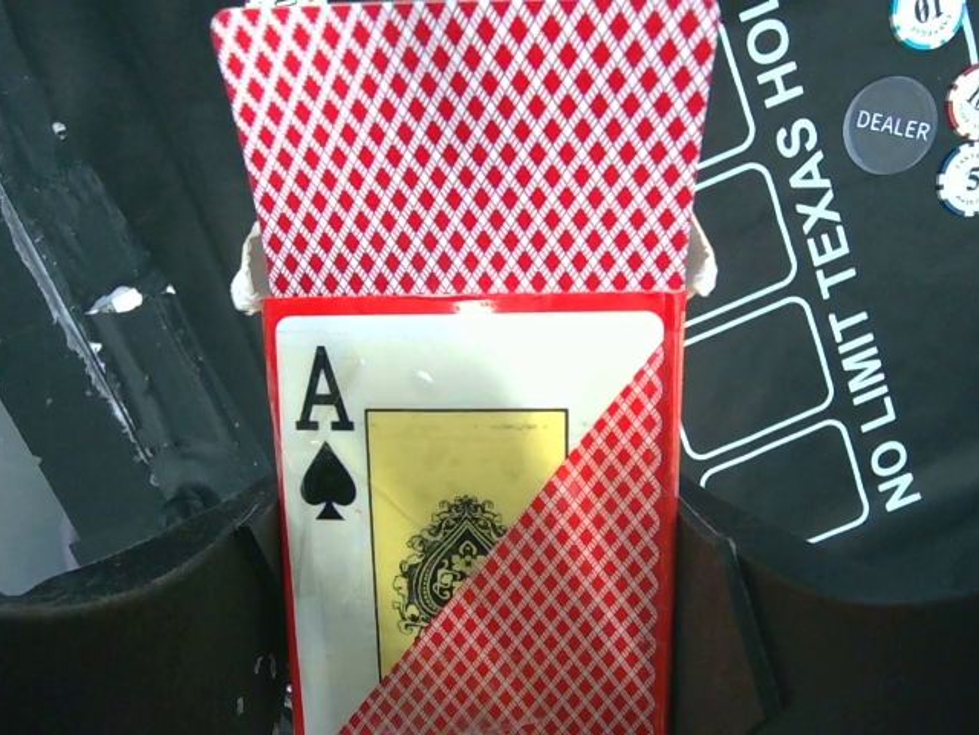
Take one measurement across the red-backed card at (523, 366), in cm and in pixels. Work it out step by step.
Physical span ≈ 5.9 cm
Endpoints: (271, 366), (678, 366)
Span in pixels = 678 − 271 = 407 px
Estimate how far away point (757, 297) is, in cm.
37.4
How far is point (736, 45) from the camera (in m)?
0.346
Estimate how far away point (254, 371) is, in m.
0.364
